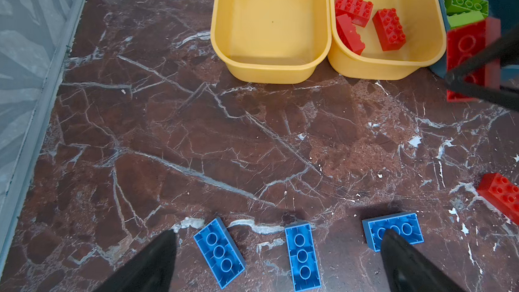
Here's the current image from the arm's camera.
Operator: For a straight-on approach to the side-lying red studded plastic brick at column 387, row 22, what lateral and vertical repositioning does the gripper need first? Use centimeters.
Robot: right by 18.5 cm / up by 7.6 cm
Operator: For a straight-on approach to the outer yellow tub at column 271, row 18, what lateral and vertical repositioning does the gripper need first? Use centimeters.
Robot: left by 0.6 cm / up by 8.0 cm
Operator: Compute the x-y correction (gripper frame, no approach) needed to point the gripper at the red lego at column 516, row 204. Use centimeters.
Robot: right by 32.2 cm / down by 12.6 cm
